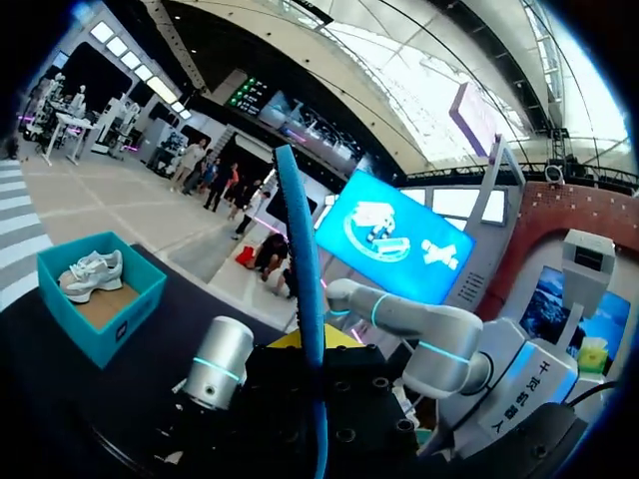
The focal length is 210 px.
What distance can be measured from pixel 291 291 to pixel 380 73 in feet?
17.53

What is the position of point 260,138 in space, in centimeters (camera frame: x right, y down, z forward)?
(-180.7, -335.4, 589.0)

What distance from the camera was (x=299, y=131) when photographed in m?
5.77

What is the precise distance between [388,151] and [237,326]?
644.9cm

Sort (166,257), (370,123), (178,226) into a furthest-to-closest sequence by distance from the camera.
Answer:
(370,123) → (178,226) → (166,257)

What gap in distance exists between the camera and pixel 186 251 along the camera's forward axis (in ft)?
8.88

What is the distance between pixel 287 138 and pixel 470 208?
17.702 feet

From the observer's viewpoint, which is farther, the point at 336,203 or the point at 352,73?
the point at 352,73

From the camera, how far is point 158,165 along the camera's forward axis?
4.84 meters

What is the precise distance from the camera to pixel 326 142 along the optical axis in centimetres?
583.6

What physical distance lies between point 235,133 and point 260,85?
6.032ft

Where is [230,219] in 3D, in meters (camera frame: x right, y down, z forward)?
(-2.594, -0.760, 5.879)

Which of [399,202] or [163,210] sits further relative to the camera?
[163,210]

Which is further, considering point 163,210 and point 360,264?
point 163,210

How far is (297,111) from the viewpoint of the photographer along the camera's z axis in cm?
561.5

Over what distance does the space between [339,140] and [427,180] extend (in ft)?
9.30

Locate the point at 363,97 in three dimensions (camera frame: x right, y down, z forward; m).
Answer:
(1.272, -4.038, 4.667)

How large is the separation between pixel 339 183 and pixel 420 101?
3.39 metres

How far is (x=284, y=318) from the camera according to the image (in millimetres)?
2778

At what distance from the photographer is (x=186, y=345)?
0.52 meters

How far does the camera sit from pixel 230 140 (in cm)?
573.2

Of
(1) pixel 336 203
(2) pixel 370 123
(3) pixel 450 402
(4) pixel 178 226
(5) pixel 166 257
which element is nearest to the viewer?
(3) pixel 450 402

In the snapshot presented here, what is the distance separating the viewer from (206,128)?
214.74 inches
